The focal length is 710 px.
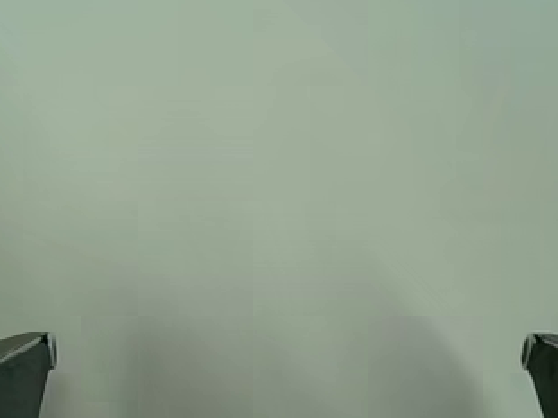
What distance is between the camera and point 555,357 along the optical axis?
0.094 metres

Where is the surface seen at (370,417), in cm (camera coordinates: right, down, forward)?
(1.6, 3.5, 11.7)

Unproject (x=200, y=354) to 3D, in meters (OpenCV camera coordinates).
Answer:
(-0.014, 0.025, 0.119)

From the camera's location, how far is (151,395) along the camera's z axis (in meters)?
0.114

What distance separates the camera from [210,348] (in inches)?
4.69

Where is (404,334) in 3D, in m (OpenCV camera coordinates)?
(0.022, 0.022, 0.124)

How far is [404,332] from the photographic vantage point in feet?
0.406

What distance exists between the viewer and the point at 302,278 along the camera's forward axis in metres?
0.126

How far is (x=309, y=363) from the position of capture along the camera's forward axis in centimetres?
12.0

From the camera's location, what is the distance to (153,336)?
11.9 cm

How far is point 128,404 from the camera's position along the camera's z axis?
11.3 cm

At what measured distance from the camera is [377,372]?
0.395 feet
